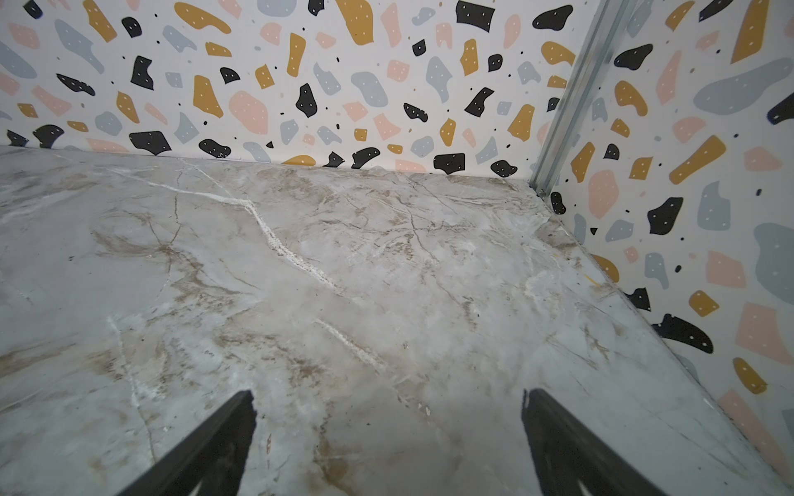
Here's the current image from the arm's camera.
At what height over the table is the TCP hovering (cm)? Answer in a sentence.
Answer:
The tips are 9.5 centimetres up.
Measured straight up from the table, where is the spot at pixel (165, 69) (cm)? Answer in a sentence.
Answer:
It's 10.3 centimetres up.
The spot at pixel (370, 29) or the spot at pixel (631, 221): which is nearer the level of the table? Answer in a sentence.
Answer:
The spot at pixel (631, 221) is lower.
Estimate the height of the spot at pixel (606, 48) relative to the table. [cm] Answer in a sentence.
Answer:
It's 17.8 centimetres up.
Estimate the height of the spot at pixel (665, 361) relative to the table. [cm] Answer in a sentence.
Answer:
It's 0.0 centimetres up.
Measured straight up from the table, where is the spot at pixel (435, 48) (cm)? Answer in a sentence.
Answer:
It's 15.7 centimetres up.
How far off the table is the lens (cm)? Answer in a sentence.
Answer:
The camera is at 19.3 centimetres.
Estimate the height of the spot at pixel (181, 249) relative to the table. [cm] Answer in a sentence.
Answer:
It's 0.0 centimetres up.
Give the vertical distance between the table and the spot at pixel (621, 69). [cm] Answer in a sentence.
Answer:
Its height is 15.9 centimetres.
